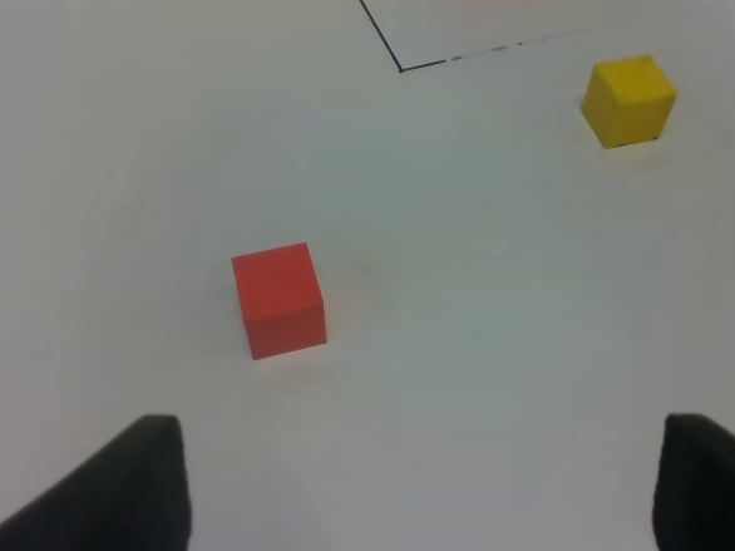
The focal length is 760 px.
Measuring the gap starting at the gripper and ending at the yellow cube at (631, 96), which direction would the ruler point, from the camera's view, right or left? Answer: right
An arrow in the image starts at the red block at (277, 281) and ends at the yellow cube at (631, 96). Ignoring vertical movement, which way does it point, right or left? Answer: right
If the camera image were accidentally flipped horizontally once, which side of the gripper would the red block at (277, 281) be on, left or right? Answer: right
